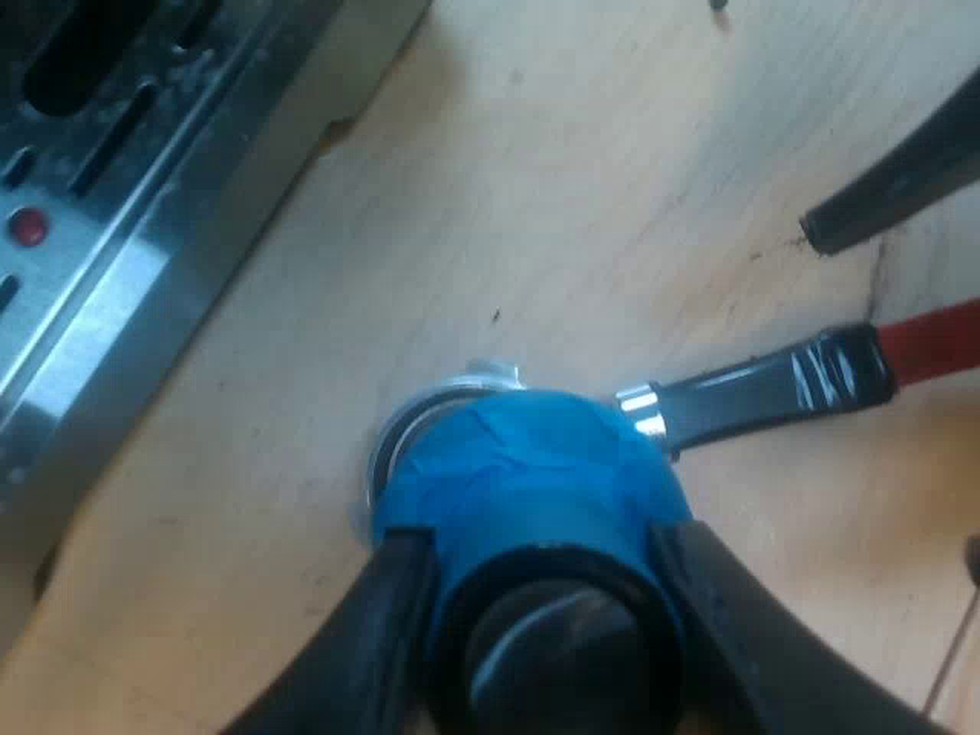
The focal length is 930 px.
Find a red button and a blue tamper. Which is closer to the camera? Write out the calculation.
Red button: at (28, 225), depth ≈ 23.7 cm
Blue tamper: at (521, 473), depth ≈ 11.9 cm
Comparison: 11.9 < 23.7
Closer to the camera: blue tamper
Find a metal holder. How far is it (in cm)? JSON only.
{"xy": [401, 427], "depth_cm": 28.7}
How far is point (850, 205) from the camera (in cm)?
20.9
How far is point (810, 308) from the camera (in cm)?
31.2
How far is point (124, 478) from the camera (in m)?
0.279
